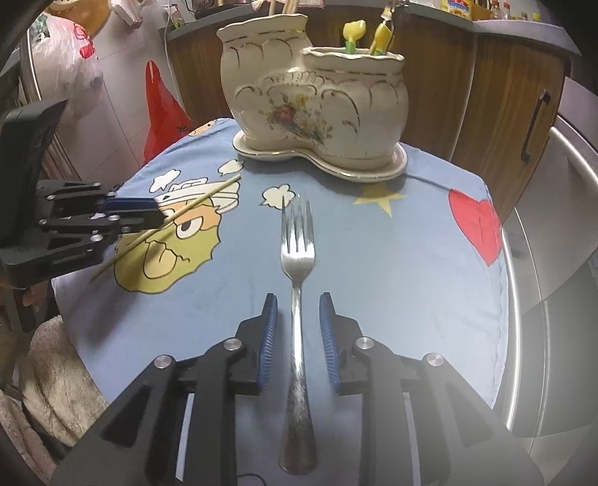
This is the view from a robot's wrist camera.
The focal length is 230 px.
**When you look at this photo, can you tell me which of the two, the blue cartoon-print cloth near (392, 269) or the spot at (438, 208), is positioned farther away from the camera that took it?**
The more distant is the spot at (438, 208).

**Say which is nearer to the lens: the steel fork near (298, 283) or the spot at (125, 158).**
Closer: the steel fork near (298, 283)

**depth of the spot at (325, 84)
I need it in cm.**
13.1 centimeters, roughly.

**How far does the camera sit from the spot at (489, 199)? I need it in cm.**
The spot at (489, 199) sits about 18.2 centimeters away.

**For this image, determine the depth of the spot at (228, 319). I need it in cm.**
The spot at (228, 319) sits about 13.5 centimeters away.

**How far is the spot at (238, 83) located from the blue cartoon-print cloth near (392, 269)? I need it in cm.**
About 19.0 centimeters, straight-line.

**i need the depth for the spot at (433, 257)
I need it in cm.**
Somewhere near 14.8 centimeters.

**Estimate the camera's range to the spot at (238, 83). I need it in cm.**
About 15.3 centimeters from the camera.

